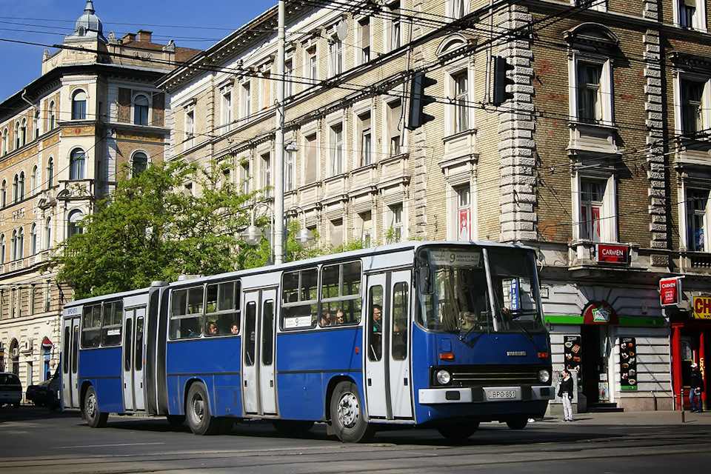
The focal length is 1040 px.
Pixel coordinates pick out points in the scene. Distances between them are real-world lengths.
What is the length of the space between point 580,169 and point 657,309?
5661mm

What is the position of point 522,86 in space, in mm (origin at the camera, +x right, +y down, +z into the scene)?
(5238, -4727, 32719)

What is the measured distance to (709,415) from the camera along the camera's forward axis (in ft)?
99.1

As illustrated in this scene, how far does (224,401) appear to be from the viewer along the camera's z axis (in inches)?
814

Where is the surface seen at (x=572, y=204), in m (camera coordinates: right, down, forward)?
(6.94, -1.03, 33.28)

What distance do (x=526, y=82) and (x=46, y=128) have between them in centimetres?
4620

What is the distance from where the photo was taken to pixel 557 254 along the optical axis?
32.5 m

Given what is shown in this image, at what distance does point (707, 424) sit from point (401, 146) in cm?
1651

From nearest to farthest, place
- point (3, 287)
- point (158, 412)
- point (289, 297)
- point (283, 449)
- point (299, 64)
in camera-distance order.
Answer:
1. point (283, 449)
2. point (289, 297)
3. point (158, 412)
4. point (299, 64)
5. point (3, 287)

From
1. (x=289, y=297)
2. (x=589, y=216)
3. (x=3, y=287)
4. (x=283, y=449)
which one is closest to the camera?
(x=283, y=449)

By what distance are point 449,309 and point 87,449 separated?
21.0 ft

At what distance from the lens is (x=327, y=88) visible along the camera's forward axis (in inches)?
1668

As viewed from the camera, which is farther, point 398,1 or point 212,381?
point 398,1

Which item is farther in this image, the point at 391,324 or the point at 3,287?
the point at 3,287

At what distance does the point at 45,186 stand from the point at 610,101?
4586 cm

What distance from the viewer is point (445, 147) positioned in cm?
3528

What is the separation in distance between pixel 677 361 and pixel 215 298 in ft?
63.3

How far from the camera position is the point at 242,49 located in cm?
4916

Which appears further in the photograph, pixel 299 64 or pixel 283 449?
pixel 299 64

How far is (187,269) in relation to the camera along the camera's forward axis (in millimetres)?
37562

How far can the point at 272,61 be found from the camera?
4628 cm

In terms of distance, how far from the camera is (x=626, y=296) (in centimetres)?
3416

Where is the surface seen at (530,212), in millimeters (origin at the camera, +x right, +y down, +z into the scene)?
(5394, -764, 32125)
